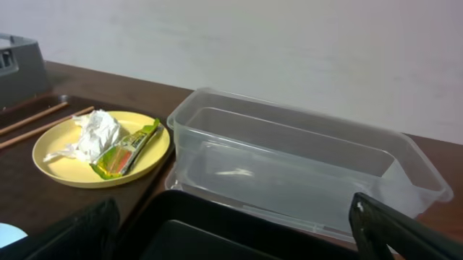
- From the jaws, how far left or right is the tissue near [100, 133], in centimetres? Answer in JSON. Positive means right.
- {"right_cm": -19.5}
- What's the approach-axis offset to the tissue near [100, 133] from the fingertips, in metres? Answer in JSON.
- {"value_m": 0.242}
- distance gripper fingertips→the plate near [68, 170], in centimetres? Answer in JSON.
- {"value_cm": 31.1}
